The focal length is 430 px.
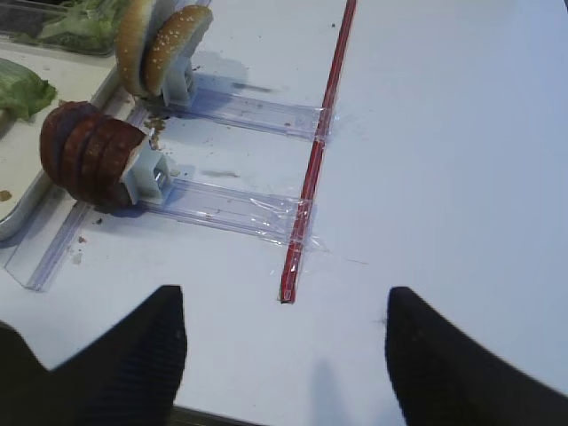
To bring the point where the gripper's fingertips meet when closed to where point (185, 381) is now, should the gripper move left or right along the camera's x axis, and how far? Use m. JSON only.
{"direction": "left", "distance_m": 0.061}

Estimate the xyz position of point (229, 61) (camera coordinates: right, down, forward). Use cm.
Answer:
(-5.8, -14.1, 44.3)

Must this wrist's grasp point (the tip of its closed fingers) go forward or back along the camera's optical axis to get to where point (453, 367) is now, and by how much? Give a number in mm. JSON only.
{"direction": "back", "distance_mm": 40}

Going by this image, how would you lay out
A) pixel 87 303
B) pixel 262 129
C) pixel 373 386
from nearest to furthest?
pixel 373 386 → pixel 87 303 → pixel 262 129

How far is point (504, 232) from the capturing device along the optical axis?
340mm

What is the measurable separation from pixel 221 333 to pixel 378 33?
369 mm

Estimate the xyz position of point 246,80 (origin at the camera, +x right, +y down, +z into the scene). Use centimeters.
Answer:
(-4.0, -11.8, 42.9)

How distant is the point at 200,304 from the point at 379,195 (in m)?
0.166

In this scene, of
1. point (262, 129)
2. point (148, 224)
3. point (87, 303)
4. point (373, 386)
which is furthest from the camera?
point (262, 129)

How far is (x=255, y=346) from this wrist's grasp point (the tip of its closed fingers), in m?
0.173

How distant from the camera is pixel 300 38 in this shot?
472 millimetres

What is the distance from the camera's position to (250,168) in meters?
0.365

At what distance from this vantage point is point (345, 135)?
0.393 m

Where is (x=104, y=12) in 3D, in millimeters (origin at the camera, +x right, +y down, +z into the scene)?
(-172, -176, 413)

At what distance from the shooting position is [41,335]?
276 mm

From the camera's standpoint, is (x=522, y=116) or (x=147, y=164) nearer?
(x=147, y=164)

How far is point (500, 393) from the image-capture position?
70mm

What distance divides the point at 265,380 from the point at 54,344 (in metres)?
0.134

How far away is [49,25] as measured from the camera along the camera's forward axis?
41.7 cm

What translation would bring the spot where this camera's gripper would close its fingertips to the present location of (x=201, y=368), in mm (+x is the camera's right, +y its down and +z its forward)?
(-53, 72, 150)

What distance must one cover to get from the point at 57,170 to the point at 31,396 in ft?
0.826

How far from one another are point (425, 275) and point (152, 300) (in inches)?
9.83

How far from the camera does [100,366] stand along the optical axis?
0.258ft

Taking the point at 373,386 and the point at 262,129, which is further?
the point at 262,129

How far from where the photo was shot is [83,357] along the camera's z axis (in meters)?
0.082

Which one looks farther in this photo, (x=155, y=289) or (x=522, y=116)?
(x=522, y=116)
